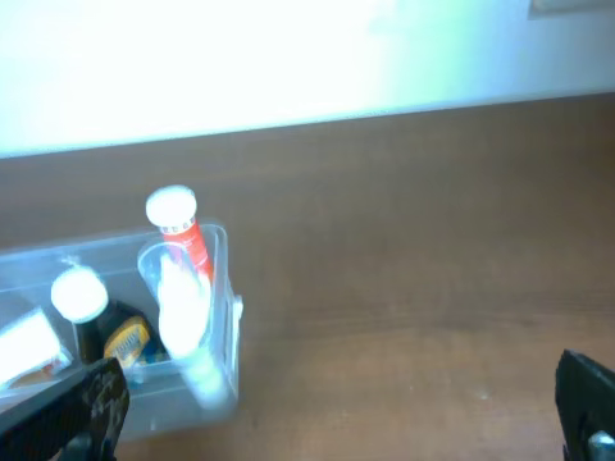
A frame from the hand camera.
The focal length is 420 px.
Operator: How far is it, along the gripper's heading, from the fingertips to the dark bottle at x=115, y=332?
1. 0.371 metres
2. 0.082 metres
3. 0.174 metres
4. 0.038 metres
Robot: 3
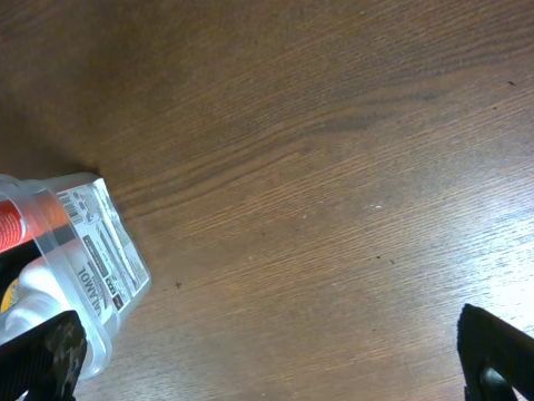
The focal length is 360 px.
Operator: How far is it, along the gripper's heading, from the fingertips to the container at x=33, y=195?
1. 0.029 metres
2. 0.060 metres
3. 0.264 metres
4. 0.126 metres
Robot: 4
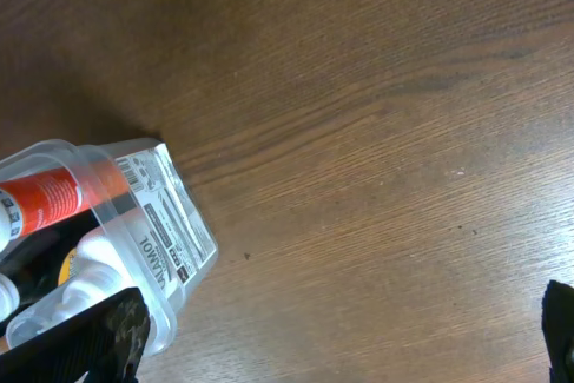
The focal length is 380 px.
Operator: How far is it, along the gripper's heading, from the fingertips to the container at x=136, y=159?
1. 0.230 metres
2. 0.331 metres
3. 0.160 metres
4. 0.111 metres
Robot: 3
